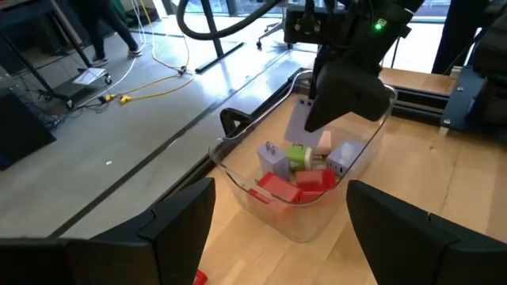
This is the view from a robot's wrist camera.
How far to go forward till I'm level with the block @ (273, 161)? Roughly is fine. 10 in
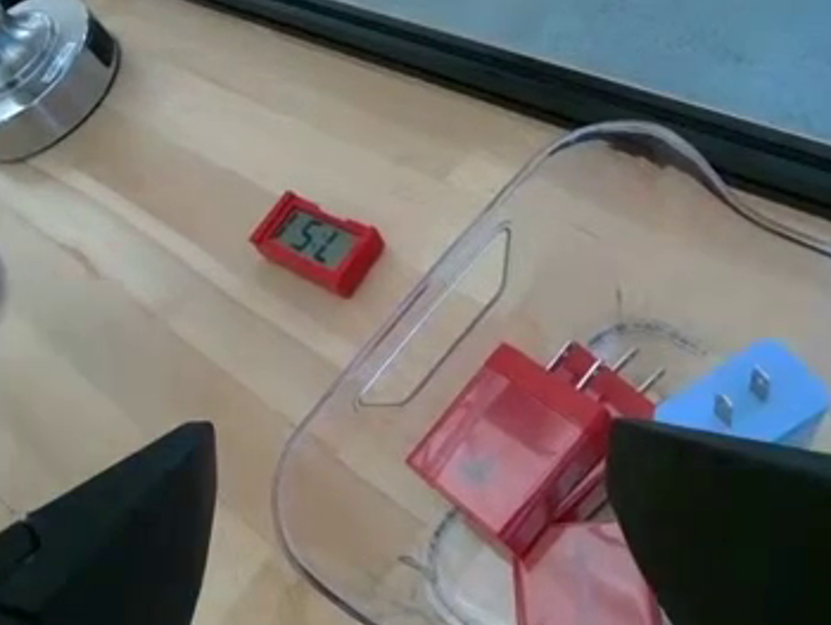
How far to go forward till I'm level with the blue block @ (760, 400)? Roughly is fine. 4 in
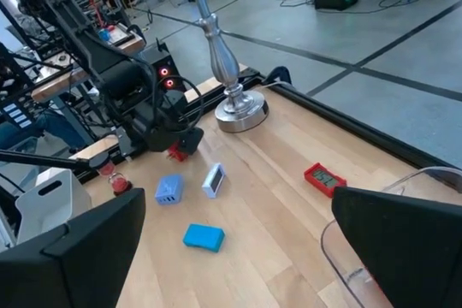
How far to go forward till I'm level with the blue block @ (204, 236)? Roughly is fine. 11 in
